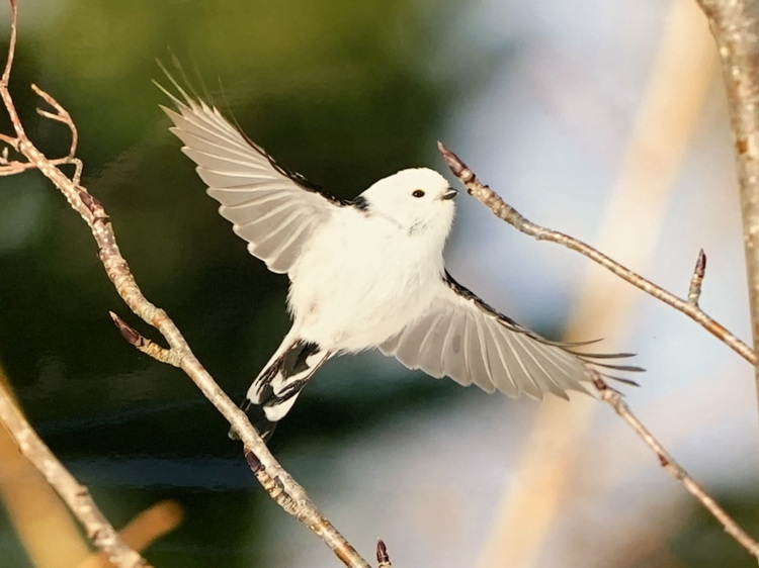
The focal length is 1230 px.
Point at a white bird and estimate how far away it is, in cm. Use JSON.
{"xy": [365, 276], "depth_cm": 36.2}
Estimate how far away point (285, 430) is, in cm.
36.7
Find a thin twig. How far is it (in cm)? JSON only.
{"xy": [697, 279], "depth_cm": 32.7}
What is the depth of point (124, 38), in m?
0.37
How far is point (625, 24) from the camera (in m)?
0.37
